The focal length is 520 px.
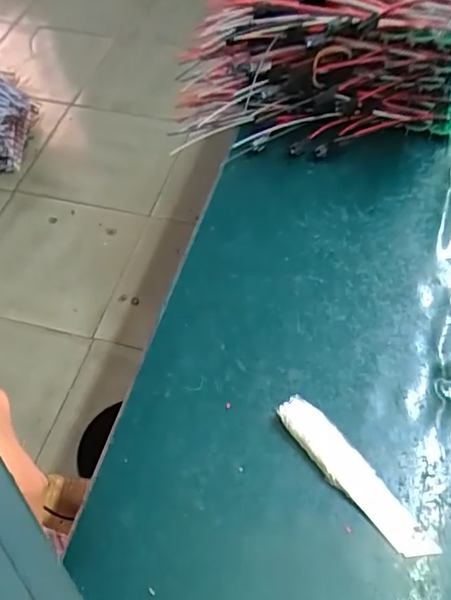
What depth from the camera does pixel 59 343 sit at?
1.17 m

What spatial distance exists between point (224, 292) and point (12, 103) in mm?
1453

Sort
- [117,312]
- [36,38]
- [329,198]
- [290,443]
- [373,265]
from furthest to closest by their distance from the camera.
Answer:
1. [36,38]
2. [117,312]
3. [329,198]
4. [373,265]
5. [290,443]

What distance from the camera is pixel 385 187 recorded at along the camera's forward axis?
1.334 feet

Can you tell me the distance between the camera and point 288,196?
0.41m

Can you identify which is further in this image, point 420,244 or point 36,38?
point 36,38

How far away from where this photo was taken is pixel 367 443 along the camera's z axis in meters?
0.28

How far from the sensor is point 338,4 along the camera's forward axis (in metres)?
0.40

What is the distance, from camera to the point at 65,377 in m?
1.14

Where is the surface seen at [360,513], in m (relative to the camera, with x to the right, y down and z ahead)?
(0.070, 0.112, 0.261)

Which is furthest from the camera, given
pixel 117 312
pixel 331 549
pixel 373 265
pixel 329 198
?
pixel 117 312

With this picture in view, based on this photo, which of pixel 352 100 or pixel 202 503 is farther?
pixel 352 100

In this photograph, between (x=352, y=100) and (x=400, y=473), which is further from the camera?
(x=352, y=100)

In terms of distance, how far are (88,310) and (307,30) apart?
93.4 centimetres

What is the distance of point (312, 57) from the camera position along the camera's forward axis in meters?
0.40

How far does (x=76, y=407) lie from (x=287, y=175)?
0.85 m

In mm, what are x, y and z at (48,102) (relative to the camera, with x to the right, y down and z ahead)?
(-575, -626, 1762)

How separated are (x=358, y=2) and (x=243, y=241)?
18.7cm

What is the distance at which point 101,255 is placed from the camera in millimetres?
1342

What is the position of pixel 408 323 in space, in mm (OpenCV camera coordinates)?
(115, 16, 332)

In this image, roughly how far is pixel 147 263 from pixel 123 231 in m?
0.15

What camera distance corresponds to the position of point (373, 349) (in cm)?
32.2

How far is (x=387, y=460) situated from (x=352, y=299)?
110 millimetres
